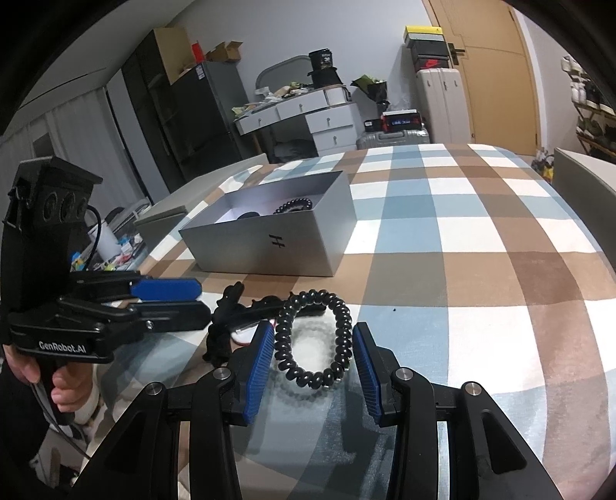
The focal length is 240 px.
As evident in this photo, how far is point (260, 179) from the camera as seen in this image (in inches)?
22.59

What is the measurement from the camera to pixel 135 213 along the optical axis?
1.366 m

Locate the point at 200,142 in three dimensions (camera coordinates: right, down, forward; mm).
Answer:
(-1086, -1192, 1861)

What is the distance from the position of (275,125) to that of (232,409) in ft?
8.043

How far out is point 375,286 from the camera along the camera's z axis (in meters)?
0.180

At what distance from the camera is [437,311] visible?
14.4 centimetres

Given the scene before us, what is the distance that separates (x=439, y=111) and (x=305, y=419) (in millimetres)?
1706

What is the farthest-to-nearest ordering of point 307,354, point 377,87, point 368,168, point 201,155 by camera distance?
point 201,155 > point 377,87 > point 368,168 > point 307,354

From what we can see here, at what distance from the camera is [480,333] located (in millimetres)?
118

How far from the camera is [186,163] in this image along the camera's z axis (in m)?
2.127

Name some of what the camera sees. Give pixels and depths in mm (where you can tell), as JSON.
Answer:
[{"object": "tabletop", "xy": [481, 269], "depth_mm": 156}, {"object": "black coil bracelet", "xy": [315, 338]}, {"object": "box", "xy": [270, 239], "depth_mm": 201}]

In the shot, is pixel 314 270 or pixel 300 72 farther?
pixel 300 72

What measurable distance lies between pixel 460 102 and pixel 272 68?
160.9 cm

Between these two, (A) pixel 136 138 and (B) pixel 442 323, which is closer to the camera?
(B) pixel 442 323

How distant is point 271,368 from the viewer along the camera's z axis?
0.147 m

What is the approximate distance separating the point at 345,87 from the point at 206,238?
5.900ft

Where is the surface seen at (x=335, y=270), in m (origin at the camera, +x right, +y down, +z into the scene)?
(0.019, 0.003, 0.207)

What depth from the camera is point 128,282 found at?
147 mm
